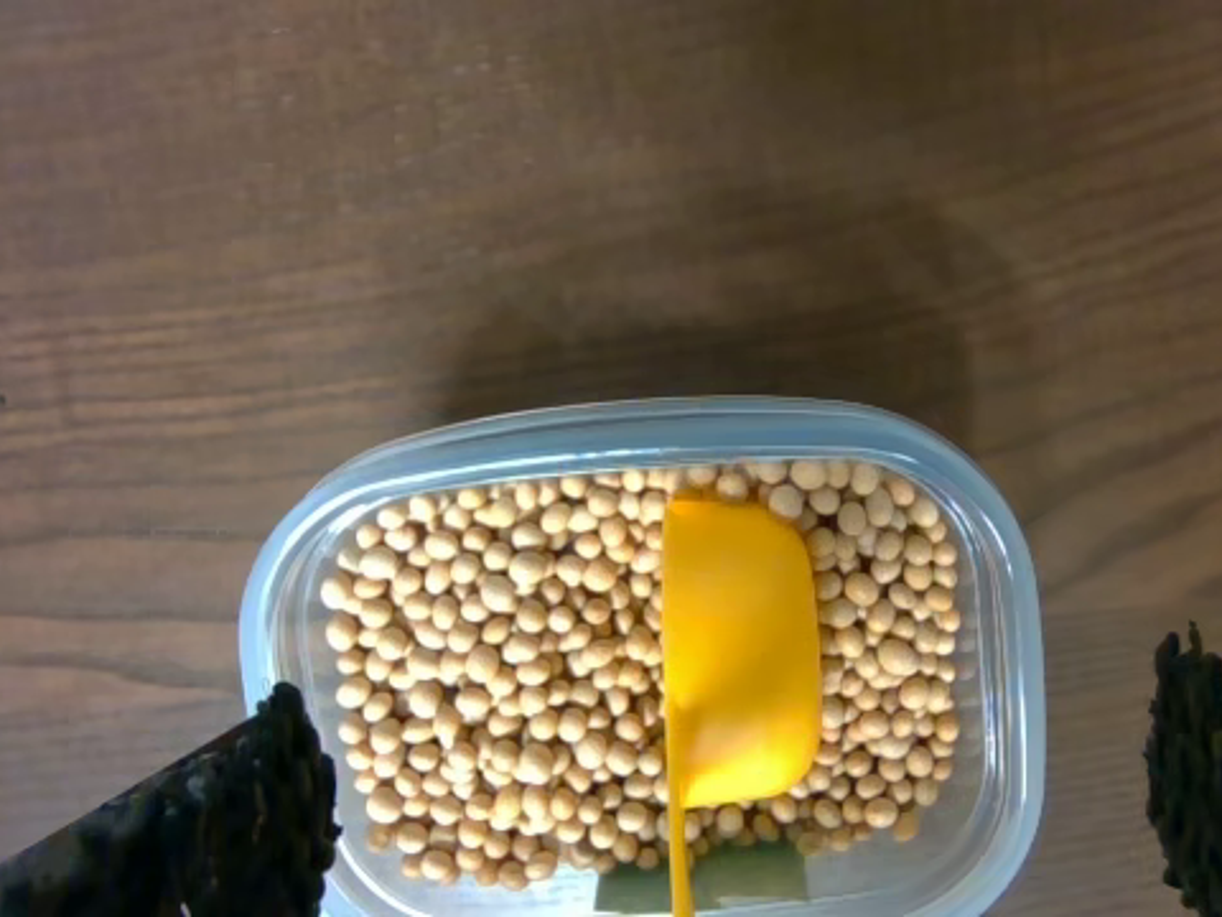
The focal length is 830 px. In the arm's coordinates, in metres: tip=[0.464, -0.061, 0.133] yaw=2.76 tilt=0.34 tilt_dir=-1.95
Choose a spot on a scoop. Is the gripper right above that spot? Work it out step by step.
Scoop: at (739, 597)
Spot straight below the gripper: (713, 600)
Error right in the image: about 0.005 m
Error up in the image: about 0.000 m
Image right, in the arm's axes = (cos(yaw), sin(yaw)) = (cos(2.76), sin(2.76)) = (-0.928, 0.372)
Image up, in the arm's axes = (-sin(yaw), cos(yaw)) = (-0.372, -0.928)
Move = error right * image right + error up * image up = 0.005 * (-0.928, 0.372) + 0.000 * (-0.372, -0.928) = (-0.005, 0.002) m
Target = tip + move = (0.464, -0.061) + (-0.005, 0.002) = (0.459, -0.059) m
Length of the move = sqrt((-0.005)^2 + 0.002^2) = 0.005 m
Lined up (within 0.02 m)? 0.005 < 0.02, so yes
